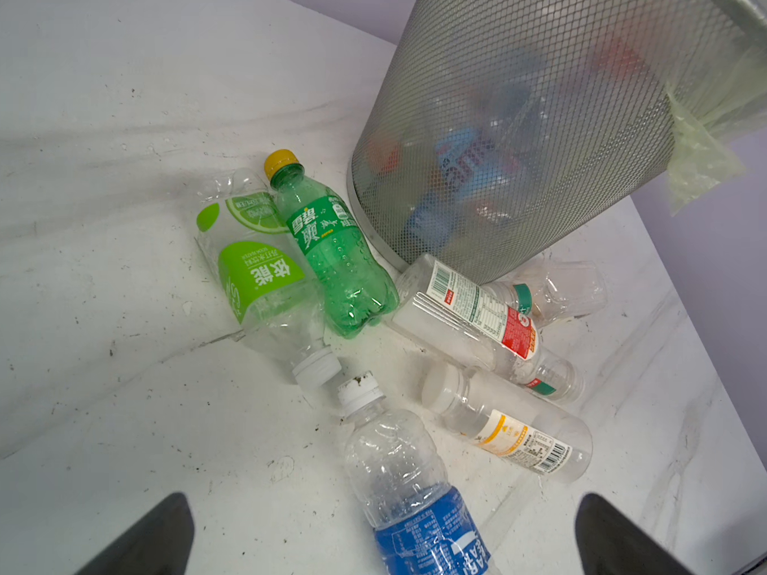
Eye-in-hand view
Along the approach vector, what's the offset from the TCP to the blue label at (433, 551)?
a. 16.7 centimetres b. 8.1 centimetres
b.
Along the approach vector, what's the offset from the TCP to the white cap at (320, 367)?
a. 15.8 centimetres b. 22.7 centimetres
a.
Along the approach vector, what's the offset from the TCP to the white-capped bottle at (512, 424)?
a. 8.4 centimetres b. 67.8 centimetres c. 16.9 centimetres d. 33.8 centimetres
c.
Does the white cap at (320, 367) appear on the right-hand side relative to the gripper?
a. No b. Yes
a.
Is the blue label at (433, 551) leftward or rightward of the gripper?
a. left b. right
b.
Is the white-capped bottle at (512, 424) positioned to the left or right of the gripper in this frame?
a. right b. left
a.
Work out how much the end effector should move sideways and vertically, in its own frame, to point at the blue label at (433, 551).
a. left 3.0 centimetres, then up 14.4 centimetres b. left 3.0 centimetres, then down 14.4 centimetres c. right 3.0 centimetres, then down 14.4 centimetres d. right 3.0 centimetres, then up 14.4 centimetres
c.
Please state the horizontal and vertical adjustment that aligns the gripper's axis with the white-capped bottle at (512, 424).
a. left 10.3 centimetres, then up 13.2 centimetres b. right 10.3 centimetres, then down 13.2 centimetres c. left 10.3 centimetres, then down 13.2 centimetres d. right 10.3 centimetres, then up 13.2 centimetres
b.
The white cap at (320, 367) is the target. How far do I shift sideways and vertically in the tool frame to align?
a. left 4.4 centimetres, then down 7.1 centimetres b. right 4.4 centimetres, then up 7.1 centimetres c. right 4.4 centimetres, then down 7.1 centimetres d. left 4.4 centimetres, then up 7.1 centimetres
a.
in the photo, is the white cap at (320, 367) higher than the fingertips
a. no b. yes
b.
